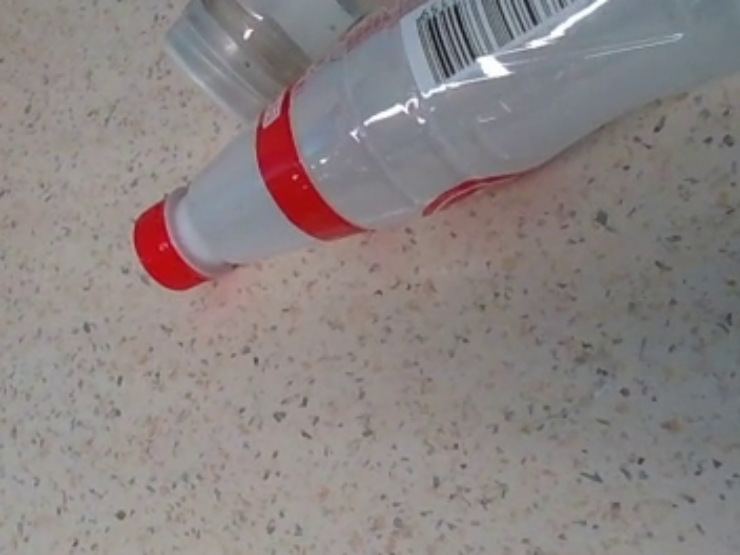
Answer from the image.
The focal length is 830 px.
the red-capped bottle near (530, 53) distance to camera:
19 cm
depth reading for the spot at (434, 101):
20 cm
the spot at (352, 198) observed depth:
22 cm
